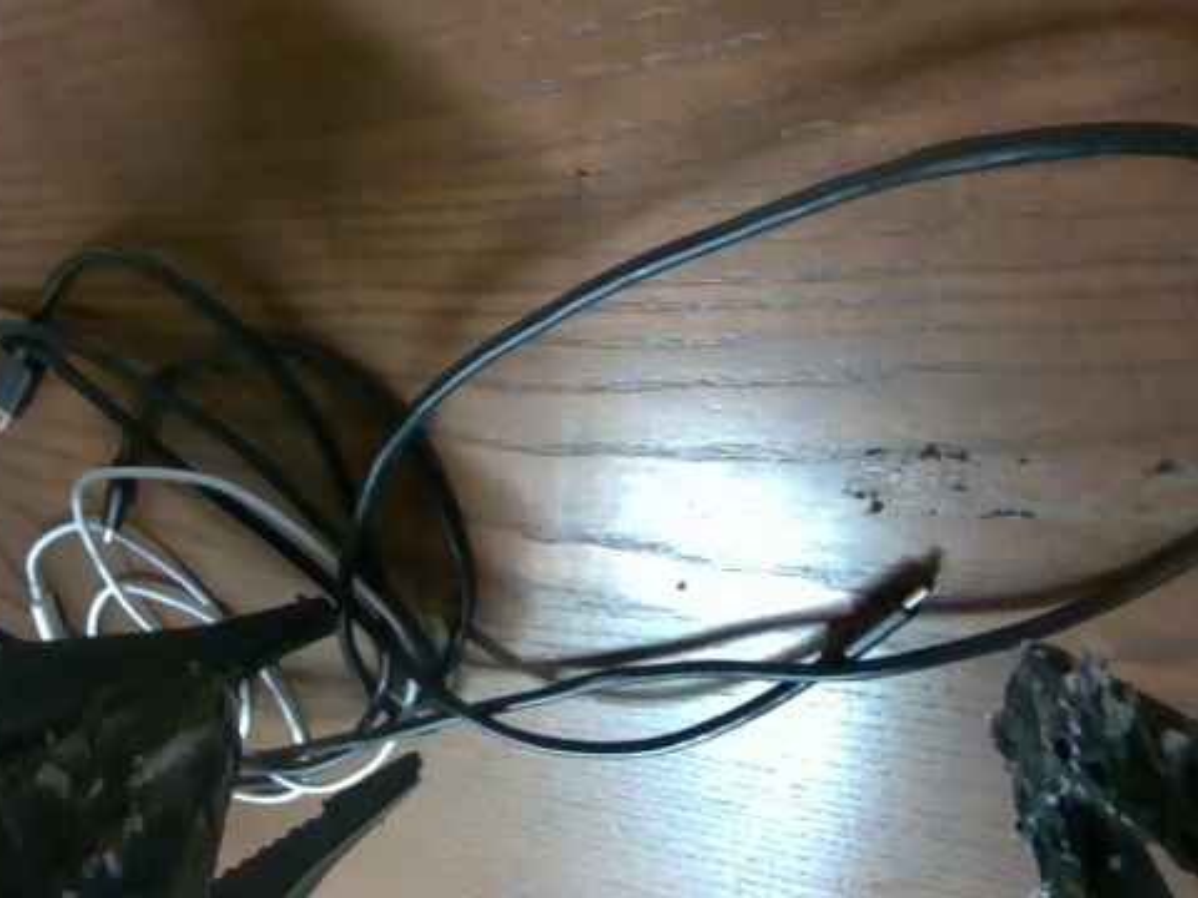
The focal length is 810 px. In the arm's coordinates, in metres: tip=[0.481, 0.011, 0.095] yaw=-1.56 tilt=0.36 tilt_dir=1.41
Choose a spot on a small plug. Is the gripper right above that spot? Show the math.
Small plug: pixel (11, 377)
Spot straight below the gripper: (753, 446)
Offset right in the image: about -0.247 m
Offset up in the image: about -0.010 m, ignoring height (the point only appears above the landing spot because of the viewpoint)
Image right, in the arm's axes = (cos(yaw), sin(yaw)) = (cos(-1.56), sin(-1.56)) = (0.011, -1.000)
Image up, in the arm's axes = (-sin(yaw), cos(yaw)) = (1.000, 0.011)
Move = offset right * image right + offset up * image up = -0.247 * (0.011, -1.000) + (-0.010) * (1.000, 0.011) = (-0.013, 0.247) m
Goal = tip + move = (0.481, 0.011) + (-0.013, 0.247) = (0.468, 0.258) m
Length of the move = sqrt((-0.013)^2 + 0.247^2) = 0.247 m
Lined up (within 0.02 m)? 0.247 >= 0.02, so no
